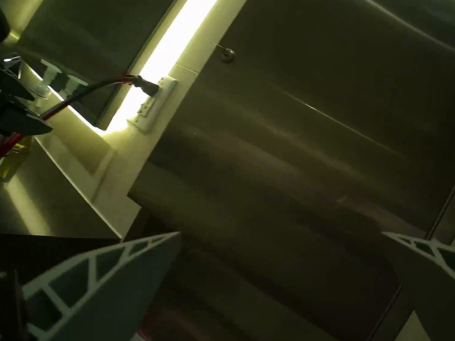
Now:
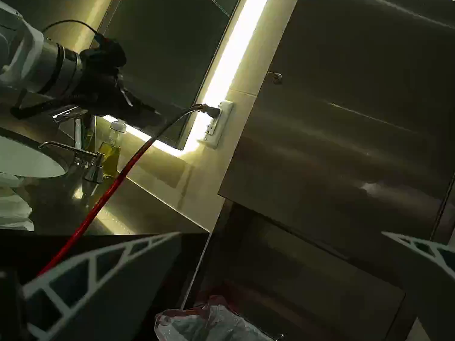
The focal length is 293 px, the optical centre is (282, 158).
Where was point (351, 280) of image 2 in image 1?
[282, 331]
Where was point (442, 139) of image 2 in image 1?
[427, 171]
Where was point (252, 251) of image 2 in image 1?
[169, 271]
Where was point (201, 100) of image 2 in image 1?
[136, 71]
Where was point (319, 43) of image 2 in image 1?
[290, 20]
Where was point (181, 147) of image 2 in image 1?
[104, 125]
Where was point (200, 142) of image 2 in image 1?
[129, 123]
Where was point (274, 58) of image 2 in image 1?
[229, 30]
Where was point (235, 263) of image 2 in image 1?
hidden
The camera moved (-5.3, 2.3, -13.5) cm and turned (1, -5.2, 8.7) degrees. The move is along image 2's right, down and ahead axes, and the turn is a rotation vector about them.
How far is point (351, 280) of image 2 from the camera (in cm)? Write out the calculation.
Same point in image 1: (282, 331)
Lens distortion: too large to triangulate
Depth ≈ 53.4 cm
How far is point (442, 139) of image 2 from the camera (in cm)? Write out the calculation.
Same point in image 1: (427, 171)
Lens distortion: too large to triangulate
Depth ≈ 48.2 cm
